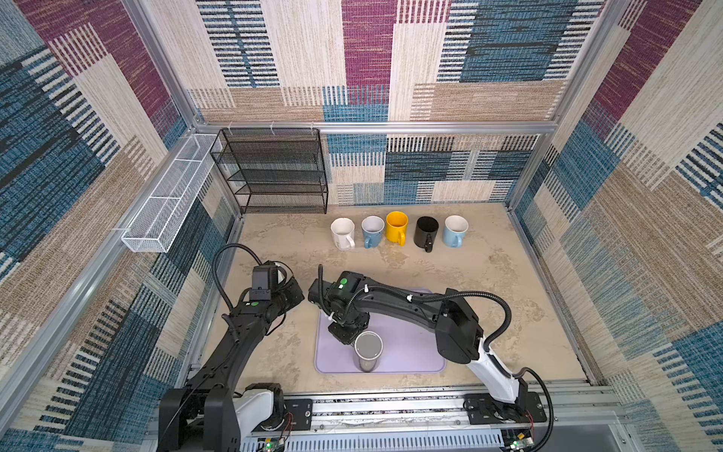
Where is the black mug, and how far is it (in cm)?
(426, 229), 102.4 cm
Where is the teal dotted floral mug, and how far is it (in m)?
(372, 226), 1.070 m
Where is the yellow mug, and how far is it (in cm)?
(396, 223), 104.7 cm
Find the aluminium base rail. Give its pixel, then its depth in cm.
(418, 420), 74.3 cm
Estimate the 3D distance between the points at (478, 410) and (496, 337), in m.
0.347
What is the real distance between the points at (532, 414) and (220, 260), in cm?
114.2
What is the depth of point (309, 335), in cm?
87.8
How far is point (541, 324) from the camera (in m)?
0.912
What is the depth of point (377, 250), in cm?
109.2
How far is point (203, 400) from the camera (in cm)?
43.1
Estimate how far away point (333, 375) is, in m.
0.813
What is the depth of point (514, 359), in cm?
83.7
